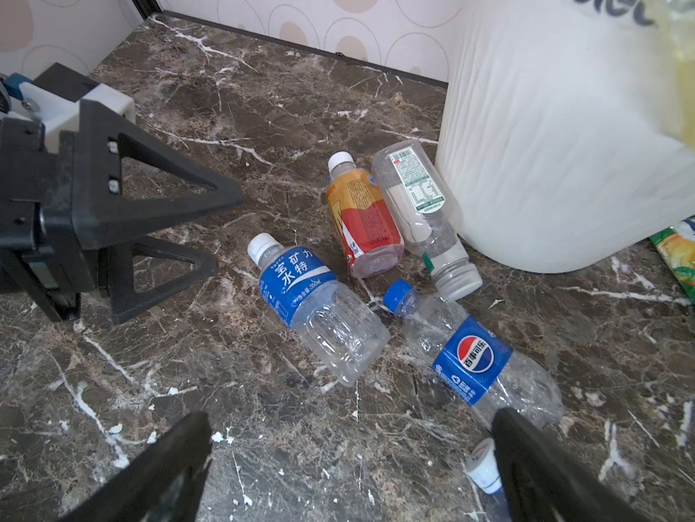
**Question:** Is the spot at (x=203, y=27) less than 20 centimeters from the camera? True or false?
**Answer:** False

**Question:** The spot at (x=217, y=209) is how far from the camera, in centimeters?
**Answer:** Depth: 16.6 centimeters.

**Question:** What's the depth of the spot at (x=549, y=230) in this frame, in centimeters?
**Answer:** About 23.2 centimeters from the camera.

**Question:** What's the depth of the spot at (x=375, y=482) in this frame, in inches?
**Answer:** The depth is 9.9 inches.

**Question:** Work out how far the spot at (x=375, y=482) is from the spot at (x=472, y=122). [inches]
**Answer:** Looks like 11.2 inches.

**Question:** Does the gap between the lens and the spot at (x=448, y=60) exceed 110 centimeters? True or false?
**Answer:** False

